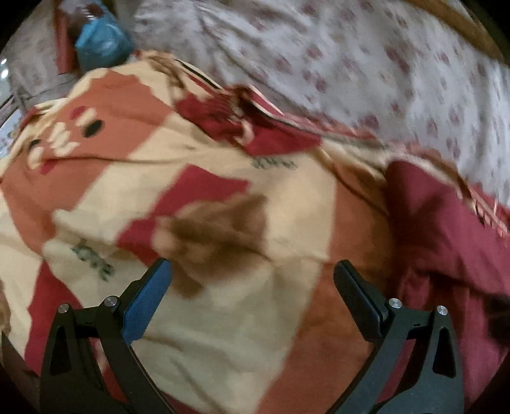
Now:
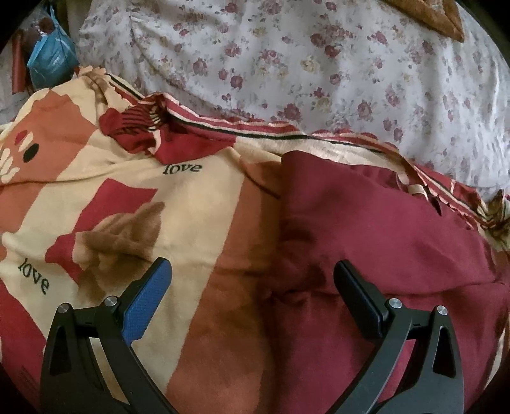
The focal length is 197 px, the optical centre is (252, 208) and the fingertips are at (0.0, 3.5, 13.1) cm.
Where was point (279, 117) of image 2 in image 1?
[359, 124]
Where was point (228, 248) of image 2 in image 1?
[335, 246]
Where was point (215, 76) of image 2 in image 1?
[299, 75]
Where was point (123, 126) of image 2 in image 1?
[207, 112]
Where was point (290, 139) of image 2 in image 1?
[370, 146]
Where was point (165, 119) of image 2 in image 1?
[247, 112]
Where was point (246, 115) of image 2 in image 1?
[329, 118]
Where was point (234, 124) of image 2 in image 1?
[318, 125]
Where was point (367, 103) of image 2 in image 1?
[434, 121]
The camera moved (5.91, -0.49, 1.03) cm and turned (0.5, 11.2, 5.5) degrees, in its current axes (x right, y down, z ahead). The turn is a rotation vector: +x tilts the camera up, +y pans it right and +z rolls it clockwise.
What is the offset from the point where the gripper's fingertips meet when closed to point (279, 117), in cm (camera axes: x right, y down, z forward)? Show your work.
In image 1: (359, 124)
Lens distortion: too large to triangulate
Depth ≈ 25.9 cm
Right of the camera ≈ 3.8 cm
Down from the camera ≈ -13.1 cm
Offset = (right, down, depth) - fingertips = (3.8, -13.1, 25.9) - (0.0, 3.5, 13.1) = (3.8, -16.6, 12.8) cm
Between the fingers? no
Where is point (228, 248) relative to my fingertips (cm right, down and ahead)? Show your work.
In image 1: (335, 246)
Lens distortion: too large to triangulate
Depth ≈ 15.0 cm
Right of the camera = (x - centre x) * depth / focal length = (228 - 252) * 15.0 / 197 = -1.8 cm
Down from the camera = (y - centre y) * depth / focal length = (248 - 208) * 15.0 / 197 = 3.0 cm
Offset = (right, down, depth) - fingertips = (-1.8, 3.0, 15.0) - (0.0, 3.5, 13.1) = (-1.8, -0.5, 1.9) cm
Between the fingers? no
